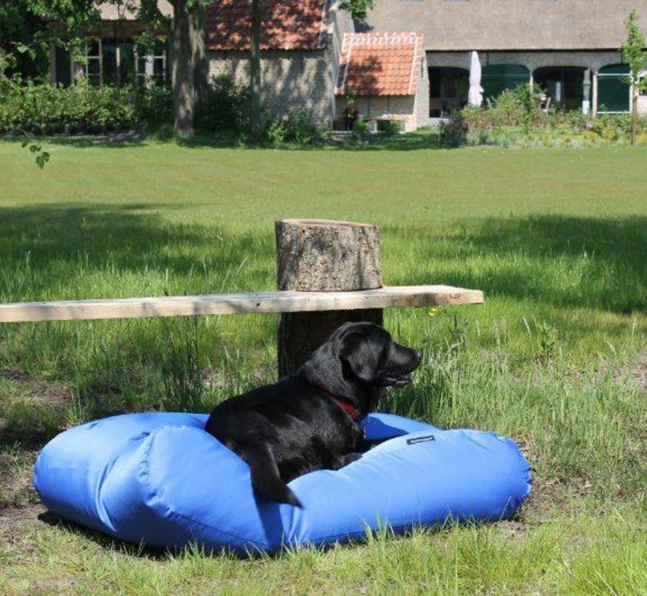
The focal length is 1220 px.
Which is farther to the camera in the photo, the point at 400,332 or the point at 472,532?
the point at 400,332

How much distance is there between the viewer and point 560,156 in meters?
34.9

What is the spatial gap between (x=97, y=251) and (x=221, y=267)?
6.91ft

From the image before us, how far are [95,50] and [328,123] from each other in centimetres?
1101

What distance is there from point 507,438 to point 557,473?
32 centimetres

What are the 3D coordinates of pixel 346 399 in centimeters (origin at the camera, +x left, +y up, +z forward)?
(-10, -44, 534)

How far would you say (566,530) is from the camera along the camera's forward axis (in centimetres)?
484

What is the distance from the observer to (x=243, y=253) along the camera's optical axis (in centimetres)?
1216

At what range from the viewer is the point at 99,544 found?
4.89 meters

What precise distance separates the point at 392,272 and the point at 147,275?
7.76ft

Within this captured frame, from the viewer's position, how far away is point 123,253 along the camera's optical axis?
1246 centimetres

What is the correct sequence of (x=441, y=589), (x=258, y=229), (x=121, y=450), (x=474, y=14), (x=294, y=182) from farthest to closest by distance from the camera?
(x=474, y=14) → (x=294, y=182) → (x=258, y=229) → (x=121, y=450) → (x=441, y=589)

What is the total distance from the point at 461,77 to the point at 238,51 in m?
17.7

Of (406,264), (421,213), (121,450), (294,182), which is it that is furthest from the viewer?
(294,182)

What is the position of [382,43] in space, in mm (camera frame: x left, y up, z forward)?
(-2528, 10975, 52688)

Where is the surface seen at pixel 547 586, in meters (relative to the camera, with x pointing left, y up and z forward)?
(-0.77, -0.99, 4.17)

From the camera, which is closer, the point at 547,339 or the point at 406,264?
the point at 547,339

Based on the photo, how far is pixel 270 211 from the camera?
18.9m

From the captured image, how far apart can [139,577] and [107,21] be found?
152 ft

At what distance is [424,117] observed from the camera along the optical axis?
56031mm

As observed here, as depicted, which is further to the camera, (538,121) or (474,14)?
(474,14)

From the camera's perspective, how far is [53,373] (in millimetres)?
7598

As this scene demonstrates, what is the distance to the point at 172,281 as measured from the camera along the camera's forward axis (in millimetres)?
9914
